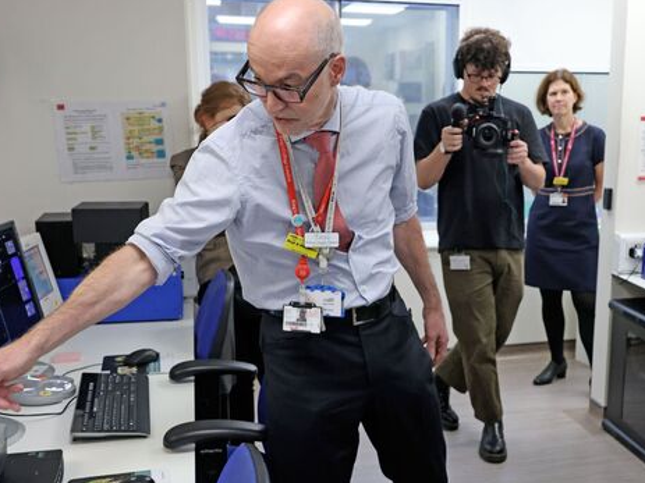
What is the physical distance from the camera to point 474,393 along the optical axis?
370cm

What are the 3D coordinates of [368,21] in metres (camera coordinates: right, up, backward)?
(0.29, 1.35, -5.35)

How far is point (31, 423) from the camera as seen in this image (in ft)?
7.53

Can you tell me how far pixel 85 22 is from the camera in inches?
143

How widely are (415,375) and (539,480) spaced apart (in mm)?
1661

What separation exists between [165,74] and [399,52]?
2.09 metres

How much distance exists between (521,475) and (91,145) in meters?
2.26

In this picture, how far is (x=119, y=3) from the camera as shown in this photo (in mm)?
3649

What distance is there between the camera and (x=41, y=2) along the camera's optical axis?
11.8ft

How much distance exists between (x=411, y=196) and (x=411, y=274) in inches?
9.6

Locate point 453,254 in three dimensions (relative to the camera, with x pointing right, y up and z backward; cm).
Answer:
(56, -5, -358)

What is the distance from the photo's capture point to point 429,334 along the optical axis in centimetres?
245

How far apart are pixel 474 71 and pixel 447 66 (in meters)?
2.13

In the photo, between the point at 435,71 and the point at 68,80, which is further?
the point at 435,71

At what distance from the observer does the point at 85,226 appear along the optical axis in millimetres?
3335

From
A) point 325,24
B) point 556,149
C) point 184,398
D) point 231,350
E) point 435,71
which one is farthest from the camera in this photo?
point 435,71

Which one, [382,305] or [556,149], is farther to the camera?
[556,149]

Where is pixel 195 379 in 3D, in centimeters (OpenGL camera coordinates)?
(-38, -42, -264)

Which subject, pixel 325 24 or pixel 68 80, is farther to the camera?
pixel 68 80

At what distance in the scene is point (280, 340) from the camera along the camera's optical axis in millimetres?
2008

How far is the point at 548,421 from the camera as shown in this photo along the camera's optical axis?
4.06 metres

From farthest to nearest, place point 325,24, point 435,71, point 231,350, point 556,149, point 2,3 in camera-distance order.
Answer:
point 435,71 > point 556,149 > point 2,3 > point 231,350 > point 325,24

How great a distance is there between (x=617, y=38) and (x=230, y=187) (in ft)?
8.22
